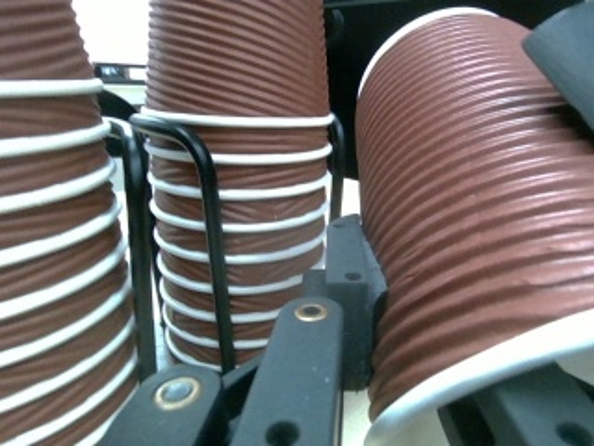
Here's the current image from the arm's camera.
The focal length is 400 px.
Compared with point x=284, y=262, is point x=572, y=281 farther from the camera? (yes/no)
no
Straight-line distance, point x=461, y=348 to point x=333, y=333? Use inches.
0.8 inches
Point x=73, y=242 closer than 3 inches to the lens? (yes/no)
no
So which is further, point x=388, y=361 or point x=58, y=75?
My answer is point x=58, y=75.
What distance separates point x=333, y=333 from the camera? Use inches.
Depth: 2.6 inches.
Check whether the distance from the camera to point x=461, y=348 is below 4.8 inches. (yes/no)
yes
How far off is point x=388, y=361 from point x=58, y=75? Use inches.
The distance is about 4.6 inches.
